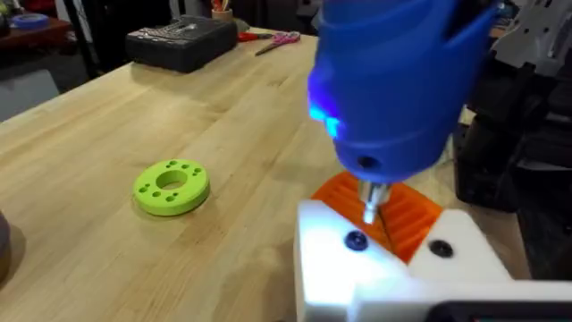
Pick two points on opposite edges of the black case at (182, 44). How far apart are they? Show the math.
Actual size ≈ 26.2 cm
Edges: (134, 60), (236, 28)
Apparent size = √((236 − 134)² + (60 − 28)²) = 107 px
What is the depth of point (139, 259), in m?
0.332
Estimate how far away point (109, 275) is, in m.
0.318
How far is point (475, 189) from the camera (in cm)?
41.3
